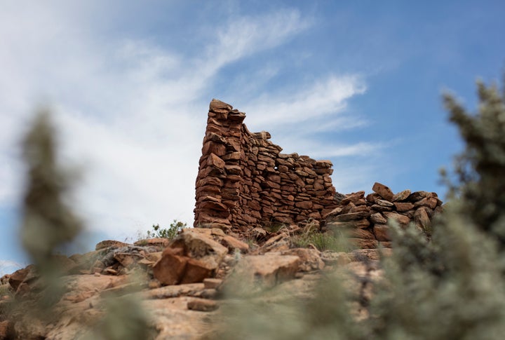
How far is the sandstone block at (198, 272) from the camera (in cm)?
462.9
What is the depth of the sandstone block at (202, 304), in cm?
390.6
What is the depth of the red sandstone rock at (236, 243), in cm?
564.1
